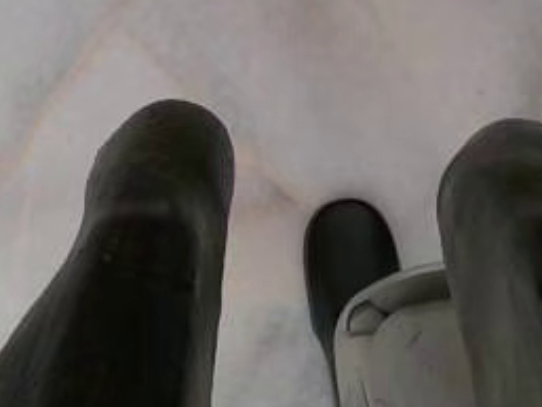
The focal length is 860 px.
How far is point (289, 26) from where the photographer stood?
25.08 inches

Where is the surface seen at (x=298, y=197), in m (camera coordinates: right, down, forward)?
(0.020, -0.006, 0.642)

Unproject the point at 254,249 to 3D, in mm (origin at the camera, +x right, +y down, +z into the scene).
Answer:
(-13, 33, 643)

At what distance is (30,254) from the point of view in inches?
25.54

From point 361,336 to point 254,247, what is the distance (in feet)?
1.070

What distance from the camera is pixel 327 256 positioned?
24.38 inches

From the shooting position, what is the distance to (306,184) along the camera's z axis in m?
0.641

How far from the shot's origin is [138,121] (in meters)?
0.100

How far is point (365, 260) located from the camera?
61.2 centimetres

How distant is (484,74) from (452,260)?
56.2 centimetres

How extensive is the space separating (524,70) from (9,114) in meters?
0.387

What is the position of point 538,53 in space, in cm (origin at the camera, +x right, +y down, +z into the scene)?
(19.9, -11.2, 63.3)

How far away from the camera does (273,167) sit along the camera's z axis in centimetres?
64.1

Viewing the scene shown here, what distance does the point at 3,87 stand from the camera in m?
0.645

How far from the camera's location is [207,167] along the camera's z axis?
0.281 ft
